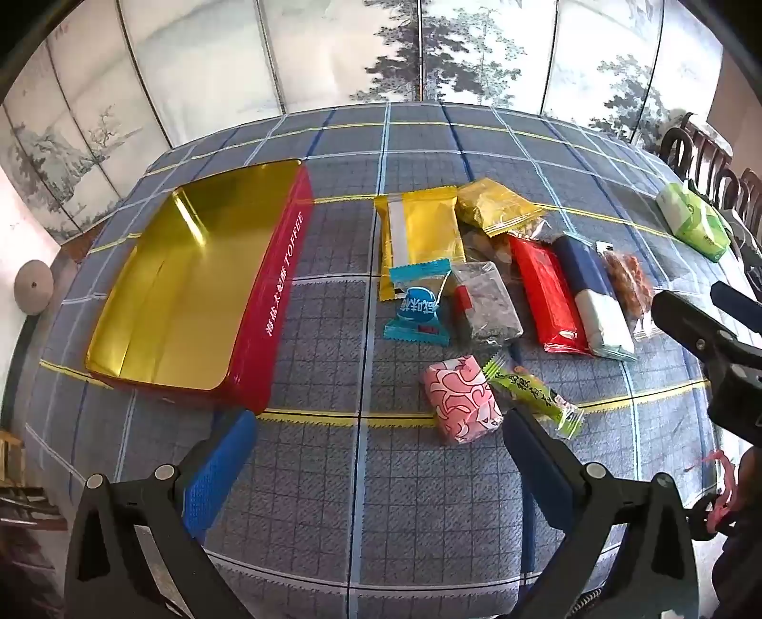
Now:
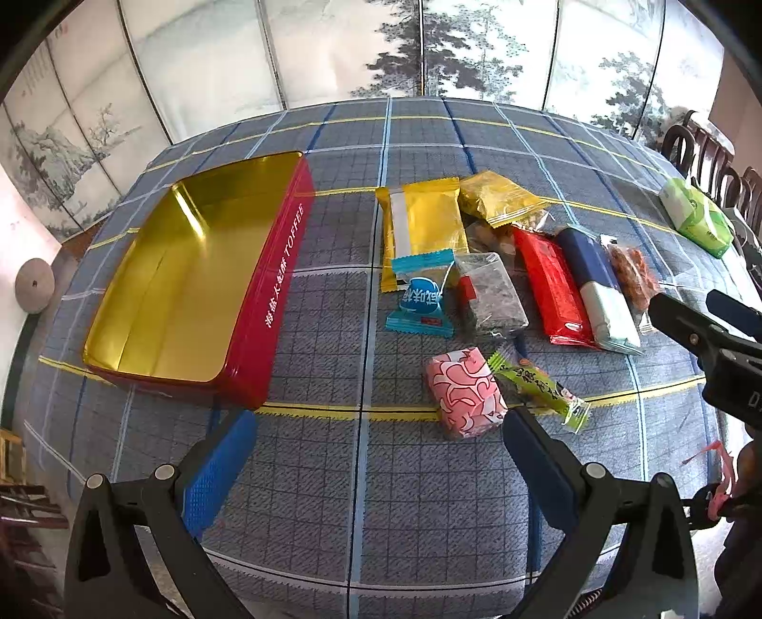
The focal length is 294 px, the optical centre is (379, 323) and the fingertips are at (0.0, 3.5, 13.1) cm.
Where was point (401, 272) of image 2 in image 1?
[399, 281]
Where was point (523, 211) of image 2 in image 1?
[520, 219]
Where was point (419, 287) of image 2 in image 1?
[416, 296]
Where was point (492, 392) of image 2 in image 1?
[487, 399]
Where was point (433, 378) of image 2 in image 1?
[429, 386]
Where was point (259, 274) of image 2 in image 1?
[260, 282]
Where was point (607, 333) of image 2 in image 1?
[601, 340]
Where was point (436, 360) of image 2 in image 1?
[433, 368]
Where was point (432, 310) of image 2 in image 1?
[429, 319]
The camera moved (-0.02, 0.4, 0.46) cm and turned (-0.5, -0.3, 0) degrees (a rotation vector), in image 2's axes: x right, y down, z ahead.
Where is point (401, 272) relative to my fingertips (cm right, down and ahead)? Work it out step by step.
In image 1: (399, 281)
Lens distortion: small
With the camera's turn undone = (399, 281) rotated by (0.5, 0.3, 0) degrees = (401, 278)
Disparity in y = 278 - 272 = 6 px, too small to triangulate
Depth ≈ 19.8 cm
Right of the camera = (x - centre x) × depth / focal length = (401 - 379) × 19.8 / 294 = 1.5 cm
Down from the camera = (y - centre y) × depth / focal length = (272 - 323) × 19.8 / 294 = -3.4 cm
From the fingertips = (right, down, depth) - fingertips = (1.5, -3.4, 19.8) - (0.0, 3.5, 13.1) = (1.5, -6.9, 6.7) cm
Between the fingers? no
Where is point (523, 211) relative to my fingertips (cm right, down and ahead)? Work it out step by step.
In image 1: (520, 219)
Lens distortion: too large to triangulate
Depth ≈ 21.1 cm
Right of the camera ≈ 12.0 cm
Down from the camera ≈ -9.4 cm
From the fingertips = (right, down, depth) - fingertips = (12.0, -9.4, 21.1) - (0.0, 3.5, 13.1) = (12.0, -12.9, 8.0) cm
Between the fingers? no
